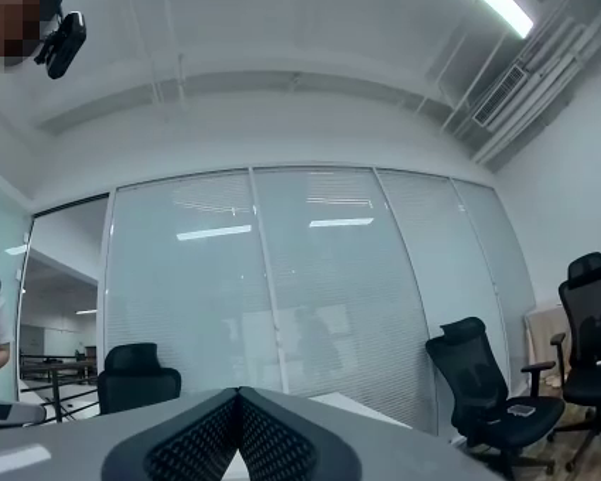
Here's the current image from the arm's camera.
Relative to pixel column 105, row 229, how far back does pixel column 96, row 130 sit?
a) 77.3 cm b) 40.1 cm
b)

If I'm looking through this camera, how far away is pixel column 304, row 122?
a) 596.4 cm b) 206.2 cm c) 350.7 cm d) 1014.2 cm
b)

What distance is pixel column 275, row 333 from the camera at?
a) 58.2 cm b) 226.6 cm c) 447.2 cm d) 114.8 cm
d)

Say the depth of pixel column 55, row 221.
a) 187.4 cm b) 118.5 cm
b)

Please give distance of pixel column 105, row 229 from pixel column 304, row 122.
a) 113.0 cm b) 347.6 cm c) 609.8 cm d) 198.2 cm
d)

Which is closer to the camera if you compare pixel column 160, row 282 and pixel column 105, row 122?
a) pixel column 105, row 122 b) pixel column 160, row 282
b)

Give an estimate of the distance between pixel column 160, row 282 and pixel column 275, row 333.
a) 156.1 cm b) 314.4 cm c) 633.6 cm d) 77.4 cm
d)

